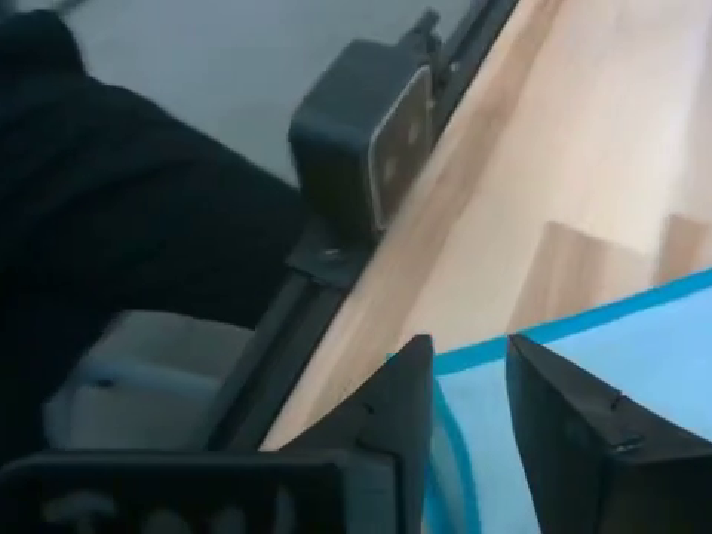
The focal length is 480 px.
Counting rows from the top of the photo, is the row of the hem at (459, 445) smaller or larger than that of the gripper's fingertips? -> Larger.
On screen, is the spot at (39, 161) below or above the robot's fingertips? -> Above.
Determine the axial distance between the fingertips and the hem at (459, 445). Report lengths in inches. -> 0.8 inches.
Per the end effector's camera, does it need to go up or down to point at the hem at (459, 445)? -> Down.
